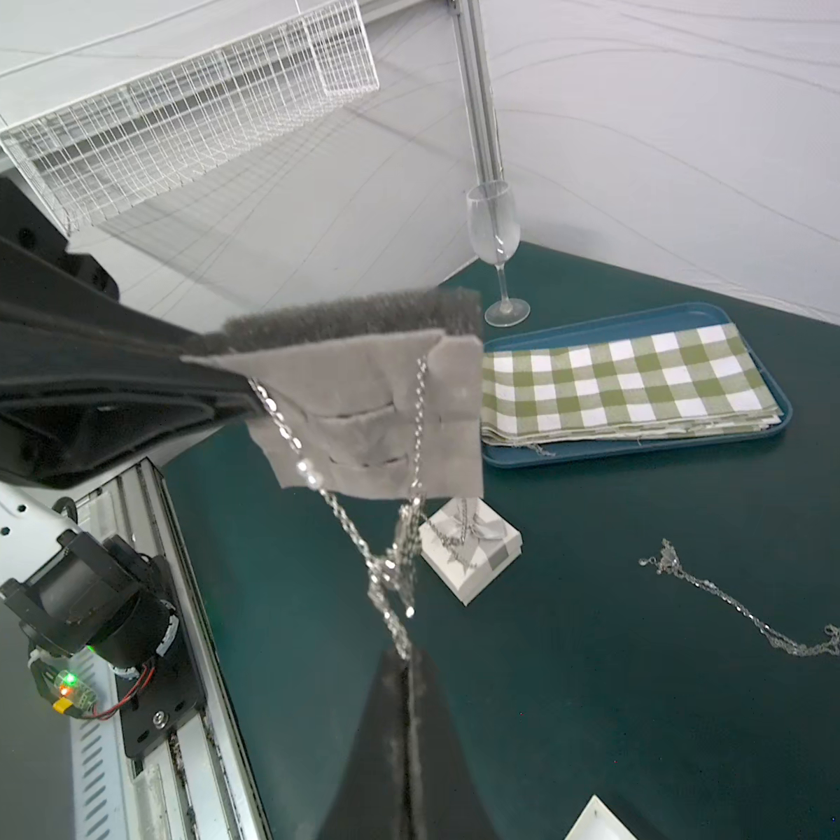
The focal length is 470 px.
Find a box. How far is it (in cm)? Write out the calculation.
Position in the image: (491, 549)
Endpoints: (437, 572), (497, 514)
Apparent span = sqrt((497 - 437)^2 + (572 - 514)^2) = 83 px
Physical span ≈ 7.3 cm
Depth = focal length * physical span / apparent span = 470 * 7.3 / 83 = 41.3 cm
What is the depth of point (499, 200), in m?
0.610
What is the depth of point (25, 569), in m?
0.368
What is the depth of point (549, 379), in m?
0.597
